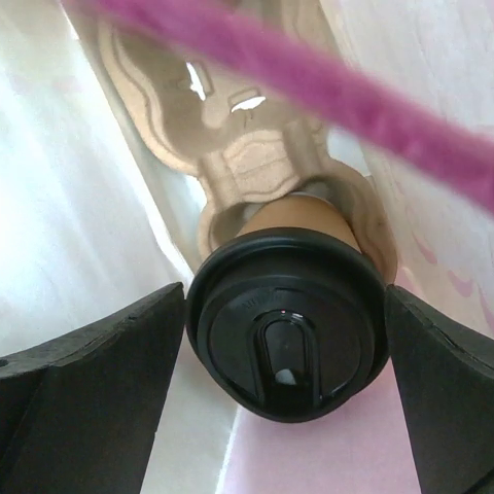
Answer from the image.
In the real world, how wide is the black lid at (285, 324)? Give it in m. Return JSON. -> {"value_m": 0.070}
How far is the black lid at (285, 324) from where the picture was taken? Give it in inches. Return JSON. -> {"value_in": 5.3}
